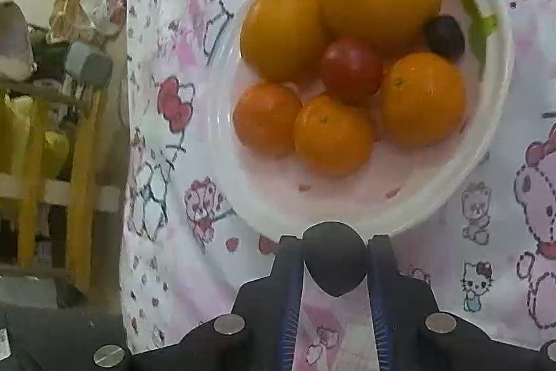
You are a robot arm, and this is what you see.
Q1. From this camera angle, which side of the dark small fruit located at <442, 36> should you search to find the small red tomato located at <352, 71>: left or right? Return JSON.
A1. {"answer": "left"}

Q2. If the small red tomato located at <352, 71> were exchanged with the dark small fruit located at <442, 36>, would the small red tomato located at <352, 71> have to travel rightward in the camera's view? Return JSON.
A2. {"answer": "yes"}

